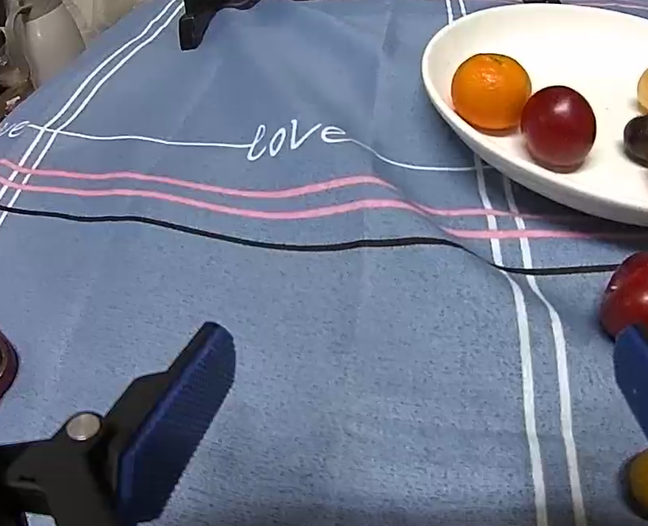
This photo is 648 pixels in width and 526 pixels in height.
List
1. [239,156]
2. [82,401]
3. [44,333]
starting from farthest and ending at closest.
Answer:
[239,156] → [44,333] → [82,401]

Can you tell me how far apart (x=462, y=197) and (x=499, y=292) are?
6.7 centimetres

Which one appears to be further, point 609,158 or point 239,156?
point 239,156

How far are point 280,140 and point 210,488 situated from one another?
0.187 metres

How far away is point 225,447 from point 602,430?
0.133 meters

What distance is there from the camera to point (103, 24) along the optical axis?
1168 mm

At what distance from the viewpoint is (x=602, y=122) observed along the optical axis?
251 mm

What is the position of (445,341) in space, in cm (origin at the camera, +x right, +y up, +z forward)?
(4.5, -3.1, 18.1)

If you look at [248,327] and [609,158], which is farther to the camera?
[609,158]

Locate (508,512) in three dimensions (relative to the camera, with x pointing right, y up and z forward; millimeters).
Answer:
(54, -84, 136)

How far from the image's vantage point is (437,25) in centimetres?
37.0

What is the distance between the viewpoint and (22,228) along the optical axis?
0.831 feet

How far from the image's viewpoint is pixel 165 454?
85mm

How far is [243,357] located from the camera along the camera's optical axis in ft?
0.620

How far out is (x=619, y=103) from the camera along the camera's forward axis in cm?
26.2

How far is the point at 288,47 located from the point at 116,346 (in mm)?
269

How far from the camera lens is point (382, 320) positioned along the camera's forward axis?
191 mm

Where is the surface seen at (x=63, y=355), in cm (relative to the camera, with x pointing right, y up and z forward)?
(-12.0, -4.5, 19.8)

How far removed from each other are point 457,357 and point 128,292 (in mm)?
148

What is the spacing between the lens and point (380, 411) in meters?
0.167

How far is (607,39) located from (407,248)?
264mm

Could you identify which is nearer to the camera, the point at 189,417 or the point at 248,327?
the point at 189,417

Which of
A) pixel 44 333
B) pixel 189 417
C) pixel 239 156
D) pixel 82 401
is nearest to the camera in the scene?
pixel 189 417
